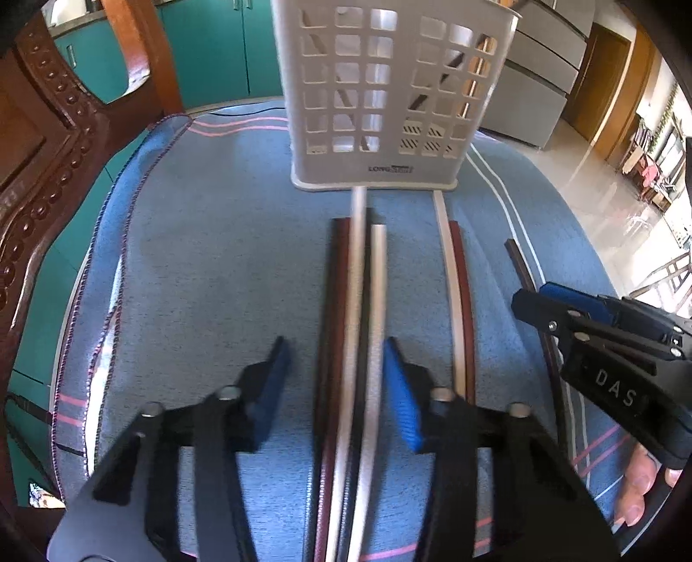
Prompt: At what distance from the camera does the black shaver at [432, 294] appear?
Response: not in view

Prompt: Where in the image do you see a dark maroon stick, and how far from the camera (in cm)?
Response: [335, 303], 14.1 centimeters

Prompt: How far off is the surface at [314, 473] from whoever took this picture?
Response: about 9.5 centimeters

